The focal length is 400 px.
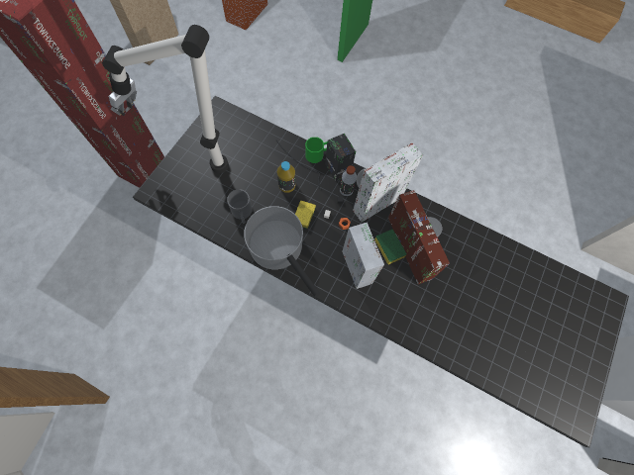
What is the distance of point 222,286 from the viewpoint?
2288mm

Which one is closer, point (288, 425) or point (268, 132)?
point (268, 132)

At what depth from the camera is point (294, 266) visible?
1.33 m

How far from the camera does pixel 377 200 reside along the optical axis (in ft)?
4.63

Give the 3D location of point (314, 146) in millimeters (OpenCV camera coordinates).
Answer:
(-10, -365, 1628)

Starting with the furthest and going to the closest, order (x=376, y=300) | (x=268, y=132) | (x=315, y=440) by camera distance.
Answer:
(x=315, y=440) > (x=268, y=132) > (x=376, y=300)

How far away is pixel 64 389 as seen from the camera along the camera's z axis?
5.770ft

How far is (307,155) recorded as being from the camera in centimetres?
158.7

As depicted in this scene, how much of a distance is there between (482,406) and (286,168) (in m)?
1.63

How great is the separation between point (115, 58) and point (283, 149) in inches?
26.59

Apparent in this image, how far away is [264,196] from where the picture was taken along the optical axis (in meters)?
1.55

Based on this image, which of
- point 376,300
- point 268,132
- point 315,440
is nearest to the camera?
point 376,300

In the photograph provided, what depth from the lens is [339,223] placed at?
1.50 m

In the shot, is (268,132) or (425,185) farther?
(425,185)

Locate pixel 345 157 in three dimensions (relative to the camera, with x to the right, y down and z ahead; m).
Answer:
(0.101, -0.286, 1.451)

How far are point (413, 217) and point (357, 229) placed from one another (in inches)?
8.06

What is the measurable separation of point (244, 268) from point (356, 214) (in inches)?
40.04

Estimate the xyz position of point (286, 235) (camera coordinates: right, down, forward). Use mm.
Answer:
(-112, -9, 1493)

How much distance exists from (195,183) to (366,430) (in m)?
1.47

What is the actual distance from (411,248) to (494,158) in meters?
1.62

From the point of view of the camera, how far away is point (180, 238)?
2384 millimetres

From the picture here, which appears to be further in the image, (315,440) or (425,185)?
(425,185)

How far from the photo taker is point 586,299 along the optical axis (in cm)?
144.6
